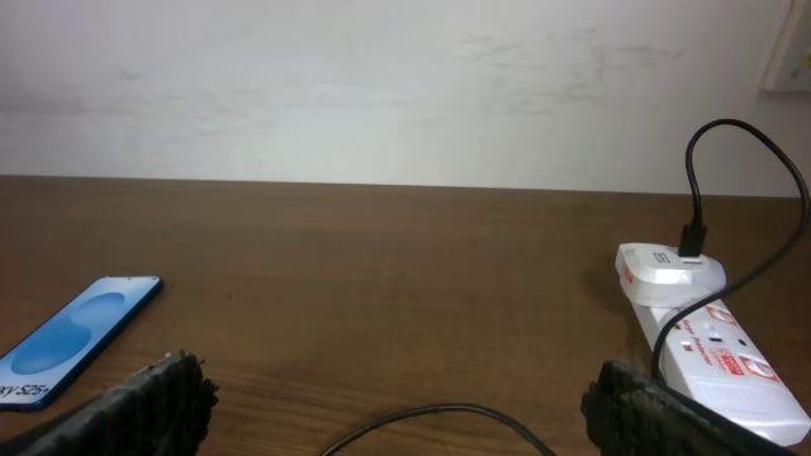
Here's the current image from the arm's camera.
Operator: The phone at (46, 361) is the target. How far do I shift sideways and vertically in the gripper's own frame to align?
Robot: Left: 0.293m, then down: 0.168m.
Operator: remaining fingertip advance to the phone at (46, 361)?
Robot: 0.184m.
